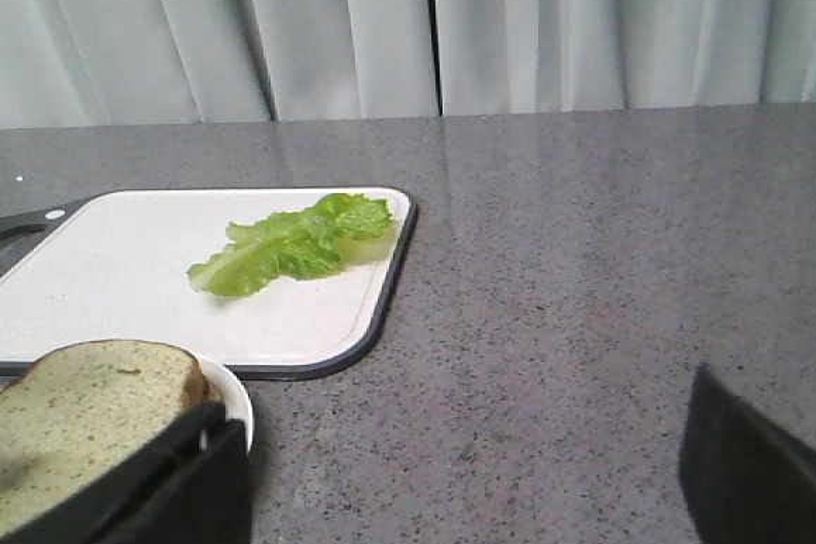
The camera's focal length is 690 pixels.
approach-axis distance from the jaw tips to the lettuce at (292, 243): 39.3 cm
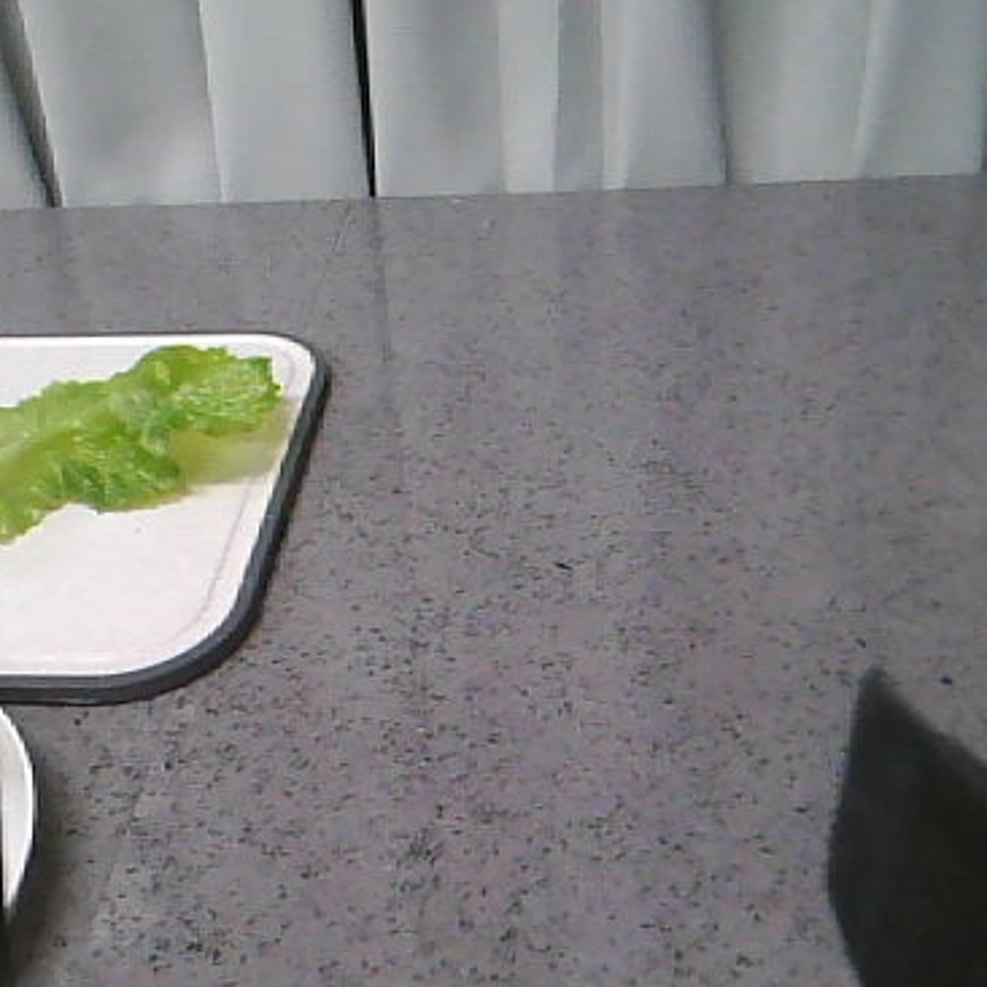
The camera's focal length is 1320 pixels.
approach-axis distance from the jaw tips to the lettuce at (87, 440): 39.3 cm
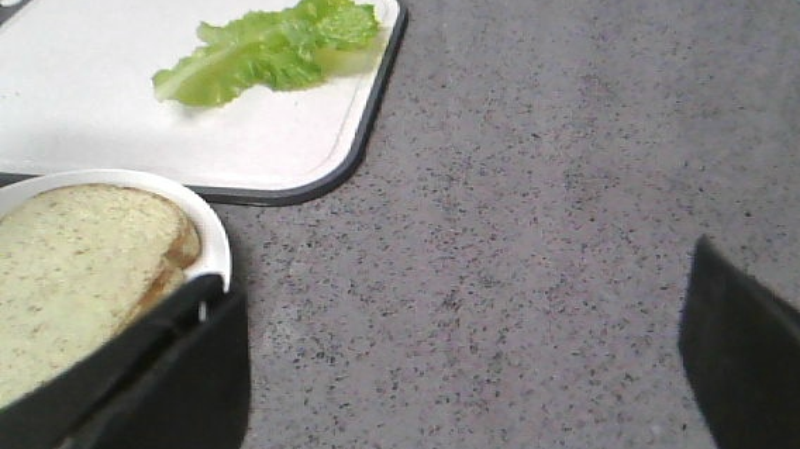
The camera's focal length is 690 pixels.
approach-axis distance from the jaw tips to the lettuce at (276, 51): 36.5 cm
